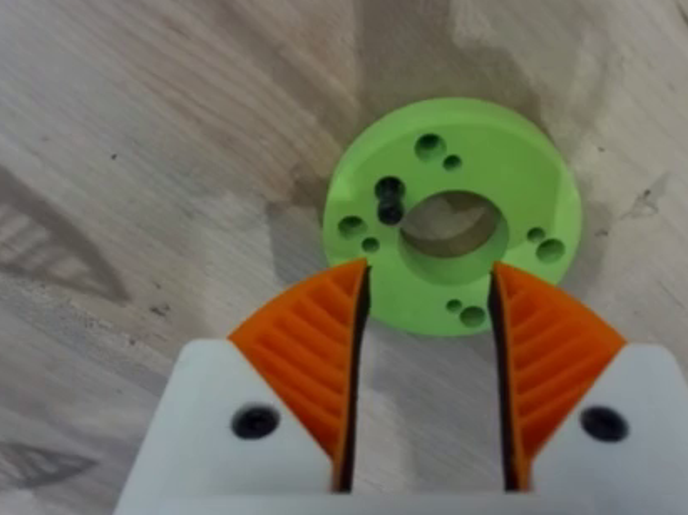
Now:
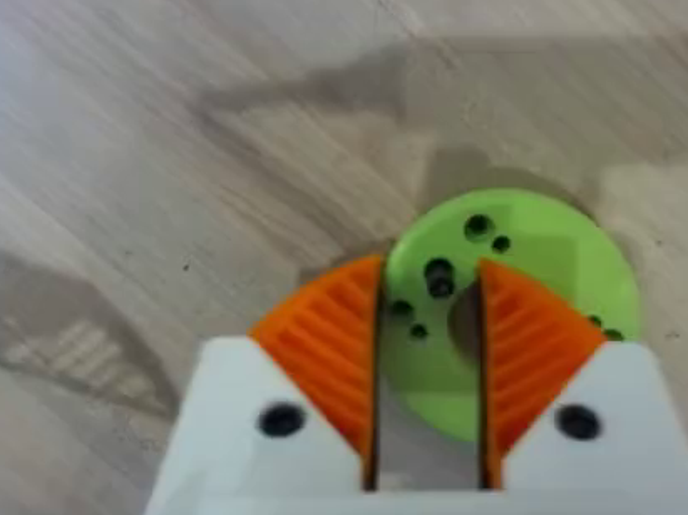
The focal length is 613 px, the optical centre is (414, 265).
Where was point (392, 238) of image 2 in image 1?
[337, 139]
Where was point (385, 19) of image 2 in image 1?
out of view
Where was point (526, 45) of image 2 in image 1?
out of view
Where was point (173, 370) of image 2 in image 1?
[110, 254]
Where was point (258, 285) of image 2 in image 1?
[195, 176]
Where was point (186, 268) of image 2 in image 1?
[114, 156]
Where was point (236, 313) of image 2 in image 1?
[173, 203]
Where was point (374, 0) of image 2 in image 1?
out of view
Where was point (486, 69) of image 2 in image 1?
out of view
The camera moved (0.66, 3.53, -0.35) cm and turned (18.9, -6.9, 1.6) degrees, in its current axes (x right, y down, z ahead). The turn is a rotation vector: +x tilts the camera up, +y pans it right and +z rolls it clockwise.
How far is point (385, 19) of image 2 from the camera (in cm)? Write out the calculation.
Same point in image 1: out of view, so can't triangulate
Depth ≈ 19.9 cm
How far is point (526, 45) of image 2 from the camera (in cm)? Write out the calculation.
Same point in image 1: out of view, so can't triangulate
Depth ≈ 19.9 cm
